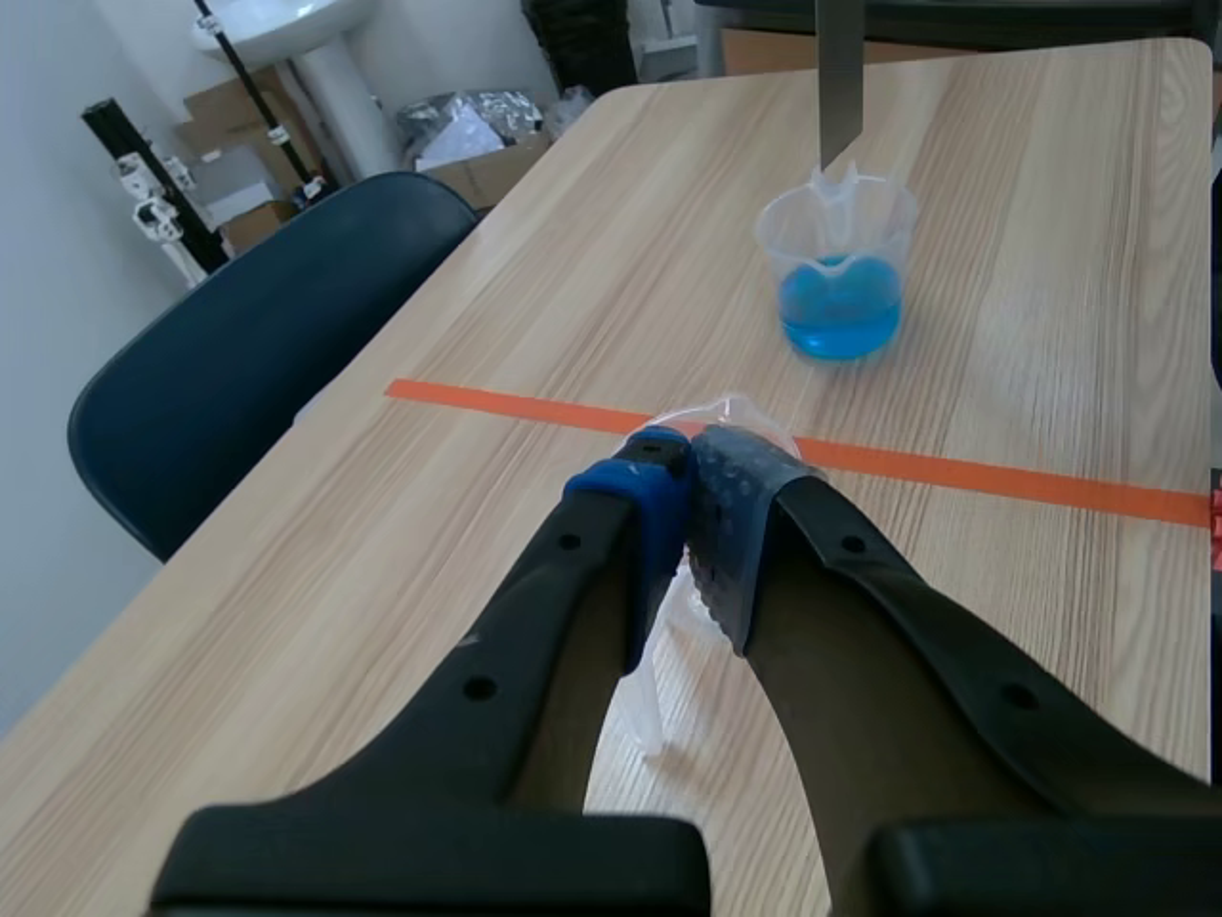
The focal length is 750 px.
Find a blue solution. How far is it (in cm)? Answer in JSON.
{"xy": [842, 316], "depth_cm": 45.5}
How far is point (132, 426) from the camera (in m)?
0.589
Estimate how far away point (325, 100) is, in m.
2.213
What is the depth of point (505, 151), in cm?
225.2
